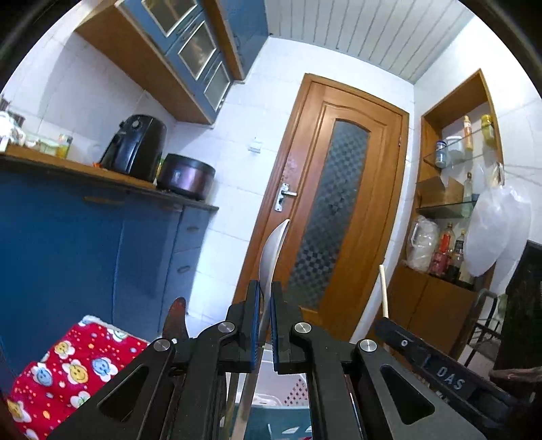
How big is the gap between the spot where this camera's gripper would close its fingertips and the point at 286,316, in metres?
0.044

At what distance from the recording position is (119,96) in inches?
27.21

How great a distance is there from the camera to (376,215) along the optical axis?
1230mm

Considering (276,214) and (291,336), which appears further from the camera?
(276,214)

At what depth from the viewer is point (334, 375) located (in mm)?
53

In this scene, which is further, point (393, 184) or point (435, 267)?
point (393, 184)

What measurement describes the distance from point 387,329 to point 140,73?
1.238m

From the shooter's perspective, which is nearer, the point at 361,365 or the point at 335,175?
the point at 361,365

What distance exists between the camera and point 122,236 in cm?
53.7

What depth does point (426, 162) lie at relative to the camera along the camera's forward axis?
104.2 centimetres

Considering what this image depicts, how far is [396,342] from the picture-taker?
0.124 meters

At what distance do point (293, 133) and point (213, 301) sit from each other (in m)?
1.243

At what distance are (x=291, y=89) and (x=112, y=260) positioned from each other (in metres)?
1.478

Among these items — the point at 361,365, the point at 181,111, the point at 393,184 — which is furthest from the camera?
the point at 393,184

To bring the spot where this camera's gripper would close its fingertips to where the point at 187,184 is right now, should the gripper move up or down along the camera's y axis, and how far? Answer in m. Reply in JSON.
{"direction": "up", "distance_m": 0.277}

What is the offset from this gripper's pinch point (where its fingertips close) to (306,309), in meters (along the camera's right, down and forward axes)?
(0.258, 0.475, 1.163)

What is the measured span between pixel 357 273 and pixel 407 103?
143.5 centimetres

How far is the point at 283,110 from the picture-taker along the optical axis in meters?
1.256

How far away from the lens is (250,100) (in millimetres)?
1266

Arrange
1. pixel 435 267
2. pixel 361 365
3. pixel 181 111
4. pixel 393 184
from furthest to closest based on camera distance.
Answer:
pixel 393 184 > pixel 181 111 > pixel 435 267 > pixel 361 365

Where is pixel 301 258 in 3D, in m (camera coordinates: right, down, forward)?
(0.214, 0.163, 1.285)

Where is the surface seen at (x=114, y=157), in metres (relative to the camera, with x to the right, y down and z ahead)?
(-0.616, -0.302, 0.641)

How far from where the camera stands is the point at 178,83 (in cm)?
75.8

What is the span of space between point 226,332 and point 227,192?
4.200ft

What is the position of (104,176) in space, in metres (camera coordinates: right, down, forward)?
(-0.388, -0.134, 0.377)

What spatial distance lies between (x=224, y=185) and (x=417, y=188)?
49.31 inches

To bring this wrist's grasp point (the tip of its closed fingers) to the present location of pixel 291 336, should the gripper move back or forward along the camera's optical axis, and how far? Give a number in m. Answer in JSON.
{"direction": "back", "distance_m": 0.054}
